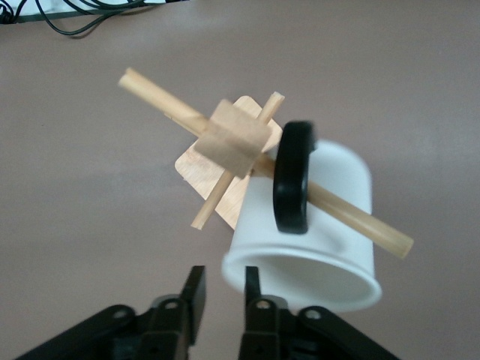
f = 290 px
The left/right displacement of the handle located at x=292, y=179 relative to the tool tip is 3 centimeters right.
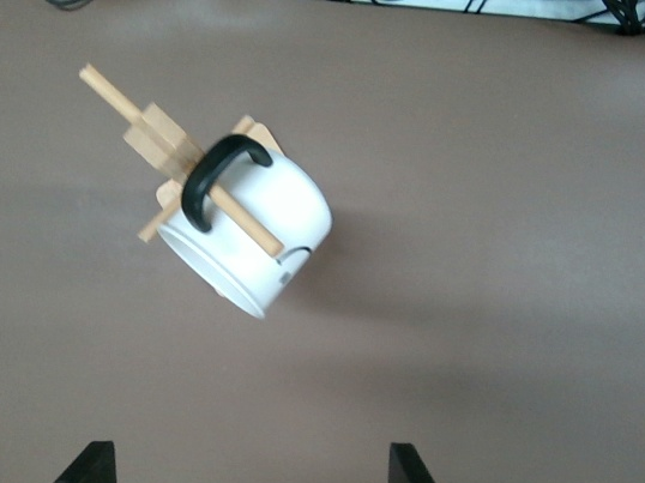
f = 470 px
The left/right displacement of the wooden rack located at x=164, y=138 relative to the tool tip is 5 centimeters left.
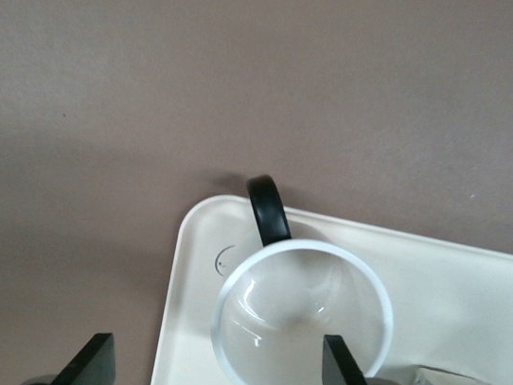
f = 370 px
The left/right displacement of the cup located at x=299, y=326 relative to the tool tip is 5 centimeters right.
